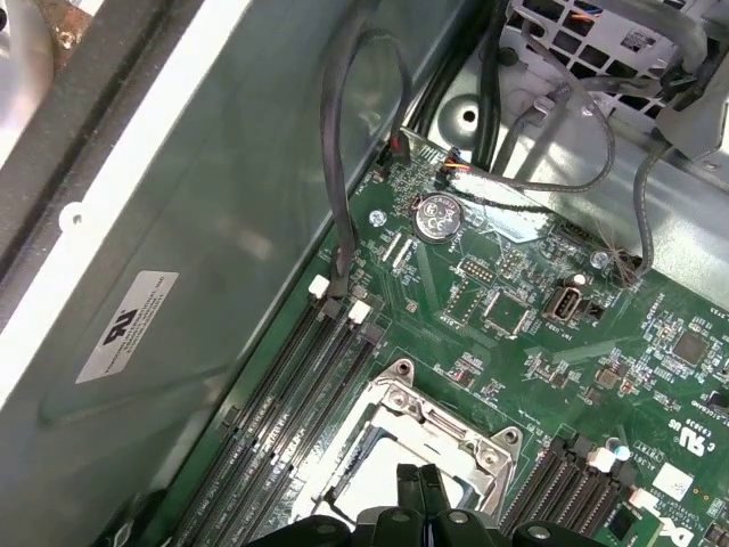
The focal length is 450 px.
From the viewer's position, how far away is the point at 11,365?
64 millimetres

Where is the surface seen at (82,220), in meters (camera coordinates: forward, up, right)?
(0.064, 0.008, -0.041)

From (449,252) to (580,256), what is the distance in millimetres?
58

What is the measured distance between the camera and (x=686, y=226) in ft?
0.689

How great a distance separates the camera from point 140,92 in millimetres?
64

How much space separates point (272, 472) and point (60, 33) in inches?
9.91

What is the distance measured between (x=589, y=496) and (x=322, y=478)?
115 mm

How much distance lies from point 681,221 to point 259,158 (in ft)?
0.656

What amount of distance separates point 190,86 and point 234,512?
0.655 ft

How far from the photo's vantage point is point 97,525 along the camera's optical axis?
173 millimetres

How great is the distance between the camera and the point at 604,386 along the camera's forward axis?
7.66 inches

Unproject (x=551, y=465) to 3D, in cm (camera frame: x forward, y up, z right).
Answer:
(19.2, -8.0, 8.0)

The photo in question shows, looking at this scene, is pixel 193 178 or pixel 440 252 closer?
pixel 193 178

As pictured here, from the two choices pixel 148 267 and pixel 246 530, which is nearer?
pixel 148 267

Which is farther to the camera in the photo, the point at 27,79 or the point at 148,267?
the point at 27,79

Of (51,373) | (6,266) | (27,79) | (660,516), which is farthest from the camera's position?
(27,79)

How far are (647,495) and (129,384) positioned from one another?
190 mm

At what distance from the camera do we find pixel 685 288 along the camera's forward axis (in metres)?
0.195

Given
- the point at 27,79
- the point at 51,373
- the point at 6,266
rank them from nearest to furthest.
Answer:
the point at 6,266
the point at 51,373
the point at 27,79

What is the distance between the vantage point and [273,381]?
0.678ft

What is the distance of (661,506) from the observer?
0.190m

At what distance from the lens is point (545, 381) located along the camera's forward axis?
0.198 meters

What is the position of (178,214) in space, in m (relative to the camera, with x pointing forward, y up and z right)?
(0.098, 0.014, -0.041)
